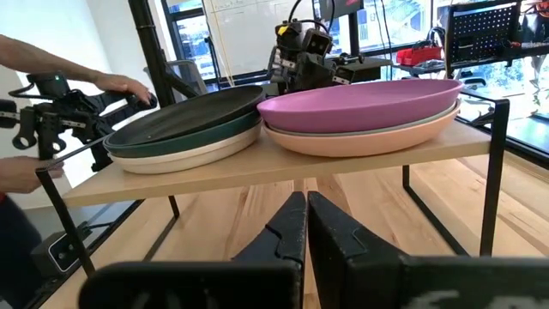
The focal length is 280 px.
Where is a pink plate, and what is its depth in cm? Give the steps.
Pixel: (315, 112)
Opposite edges: (264, 118), (456, 96)
Apparent size = √((456 − 264)² + (118 − 96)²) = 193 px
Physical size ≈ 16.1 cm
Depth = focal length × physical size / apparent size = 280 × 16.1 / 193 = 23.4 cm
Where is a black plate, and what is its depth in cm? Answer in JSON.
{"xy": [184, 118], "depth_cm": 37.9}
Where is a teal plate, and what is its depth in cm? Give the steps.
Pixel: (184, 142)
Opposite edges: (107, 150), (254, 125)
Apparent size = √((254 − 107)² + (150 − 125)²) = 149 px
Physical size ≈ 15.7 cm
Depth = focal length × physical size / apparent size = 280 × 15.7 / 149 = 29.5 cm
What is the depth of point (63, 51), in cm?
265.7
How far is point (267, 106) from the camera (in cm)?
30.9
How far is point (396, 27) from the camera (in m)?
3.26
